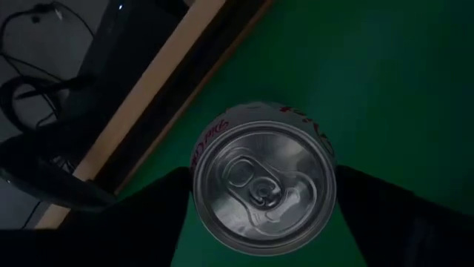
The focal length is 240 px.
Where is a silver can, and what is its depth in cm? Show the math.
Pixel: (262, 158)
Endpoints: (193, 181), (334, 176)
Size in the image = √((334 − 193)² + (181 − 176)²) = 141 px
Real size ≈ 5.9 cm
Distance = focal length × real size / size in the image = 240 × 5.9 / 141 = 10.0 cm
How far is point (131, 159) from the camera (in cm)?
20.1
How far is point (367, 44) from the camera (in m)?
0.172
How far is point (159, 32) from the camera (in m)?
0.176
